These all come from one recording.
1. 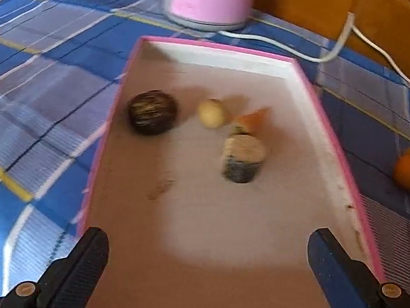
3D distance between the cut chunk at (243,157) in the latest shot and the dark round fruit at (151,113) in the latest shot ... 8 cm
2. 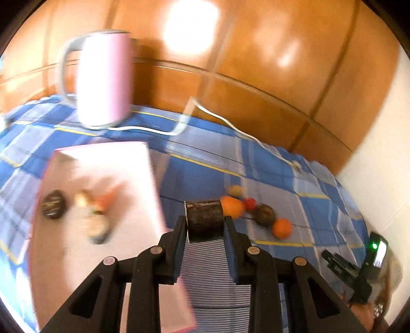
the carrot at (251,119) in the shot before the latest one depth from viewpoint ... 24 cm
